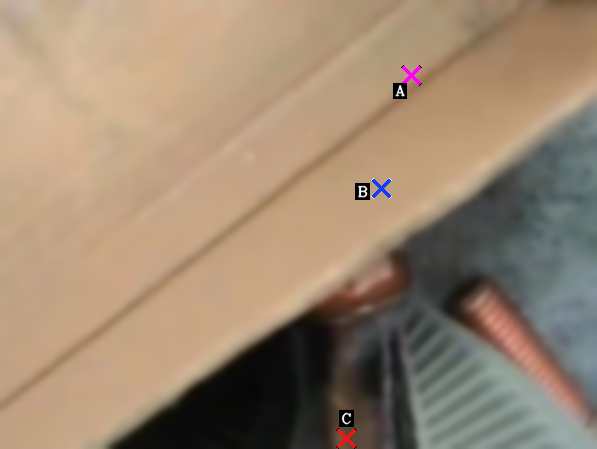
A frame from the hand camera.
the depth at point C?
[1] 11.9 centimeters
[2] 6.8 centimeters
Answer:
1
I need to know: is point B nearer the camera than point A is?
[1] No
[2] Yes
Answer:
2
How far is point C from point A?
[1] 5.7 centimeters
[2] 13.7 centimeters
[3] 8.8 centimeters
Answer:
1
